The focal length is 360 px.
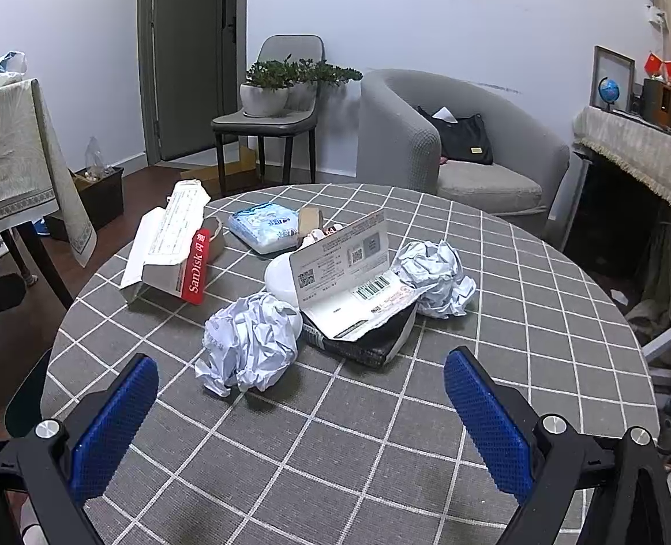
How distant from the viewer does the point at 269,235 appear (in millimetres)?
301

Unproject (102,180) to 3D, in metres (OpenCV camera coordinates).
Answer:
(-1.062, -0.414, 1.331)

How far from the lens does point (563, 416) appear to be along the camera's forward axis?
0.574 ft

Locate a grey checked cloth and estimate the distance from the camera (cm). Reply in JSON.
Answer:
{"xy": [359, 467], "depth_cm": 15.4}

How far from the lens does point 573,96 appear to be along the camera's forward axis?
3.985 ft

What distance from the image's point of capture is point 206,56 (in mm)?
2200

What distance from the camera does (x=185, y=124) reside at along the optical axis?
7.624 feet

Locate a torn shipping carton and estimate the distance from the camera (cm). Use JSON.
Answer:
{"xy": [353, 294], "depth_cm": 23.5}

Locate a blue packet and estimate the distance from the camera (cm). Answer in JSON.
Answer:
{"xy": [264, 227], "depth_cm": 30.5}

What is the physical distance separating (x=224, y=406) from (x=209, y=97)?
9.147 feet

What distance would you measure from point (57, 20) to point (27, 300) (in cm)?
154.3

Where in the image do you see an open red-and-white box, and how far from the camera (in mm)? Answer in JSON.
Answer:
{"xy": [172, 259], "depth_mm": 199}

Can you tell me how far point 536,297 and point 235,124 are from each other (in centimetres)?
137.3

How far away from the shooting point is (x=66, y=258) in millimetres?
1167

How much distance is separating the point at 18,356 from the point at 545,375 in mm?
1208

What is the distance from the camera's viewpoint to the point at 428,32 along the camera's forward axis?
1.301 m

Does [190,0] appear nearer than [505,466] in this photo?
No

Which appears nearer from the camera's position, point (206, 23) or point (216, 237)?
point (216, 237)

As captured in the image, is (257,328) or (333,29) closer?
(257,328)

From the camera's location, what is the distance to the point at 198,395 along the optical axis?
181 millimetres

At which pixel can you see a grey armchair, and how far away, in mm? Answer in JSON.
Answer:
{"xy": [463, 149], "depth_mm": 1272}

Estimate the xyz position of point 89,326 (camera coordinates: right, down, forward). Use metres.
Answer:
(-0.176, 0.042, 0.209)
